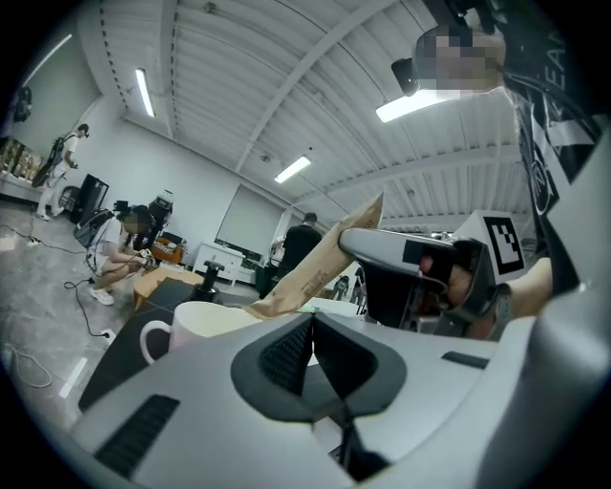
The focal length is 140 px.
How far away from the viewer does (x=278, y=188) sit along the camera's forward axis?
3.960 m

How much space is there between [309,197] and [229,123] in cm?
248.5

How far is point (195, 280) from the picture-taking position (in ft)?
4.221

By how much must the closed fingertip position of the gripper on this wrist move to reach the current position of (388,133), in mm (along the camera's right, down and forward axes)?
(1082, -1549, 1409)

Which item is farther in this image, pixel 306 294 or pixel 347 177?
pixel 347 177

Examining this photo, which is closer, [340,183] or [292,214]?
[340,183]

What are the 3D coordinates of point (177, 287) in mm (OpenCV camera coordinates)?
(-401, 134, 344)

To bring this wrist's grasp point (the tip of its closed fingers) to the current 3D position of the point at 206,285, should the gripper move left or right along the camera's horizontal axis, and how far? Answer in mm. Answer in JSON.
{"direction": "left", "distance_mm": 179}

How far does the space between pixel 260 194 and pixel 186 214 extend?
2.047 m

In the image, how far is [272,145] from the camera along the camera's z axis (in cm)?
240.8

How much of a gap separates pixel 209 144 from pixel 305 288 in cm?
413.4

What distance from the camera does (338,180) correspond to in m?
2.882

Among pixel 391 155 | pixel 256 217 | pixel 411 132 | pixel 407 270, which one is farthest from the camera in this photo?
pixel 256 217

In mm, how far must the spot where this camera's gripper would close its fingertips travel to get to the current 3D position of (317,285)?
37

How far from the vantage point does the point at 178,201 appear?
2.665 m

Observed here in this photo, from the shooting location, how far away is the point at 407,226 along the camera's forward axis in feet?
11.517

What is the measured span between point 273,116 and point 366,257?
8.629 ft

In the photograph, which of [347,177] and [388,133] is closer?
[388,133]

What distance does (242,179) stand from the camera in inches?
141.97

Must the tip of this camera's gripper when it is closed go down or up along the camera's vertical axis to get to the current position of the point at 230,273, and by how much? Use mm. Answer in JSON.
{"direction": "down", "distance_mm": 659}

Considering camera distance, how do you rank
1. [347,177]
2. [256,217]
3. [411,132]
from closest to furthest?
[411,132] < [347,177] < [256,217]

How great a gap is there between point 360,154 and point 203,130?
3.180 meters

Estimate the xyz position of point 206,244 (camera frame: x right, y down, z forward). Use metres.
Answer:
(-2.202, 0.032, 2.782)

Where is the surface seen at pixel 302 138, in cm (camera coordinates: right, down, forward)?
(-8.8, -175.3, 207.9)

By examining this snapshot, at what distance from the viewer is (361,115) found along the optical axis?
1.417 meters

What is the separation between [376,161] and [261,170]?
8.698 feet

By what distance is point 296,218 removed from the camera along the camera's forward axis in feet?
15.507
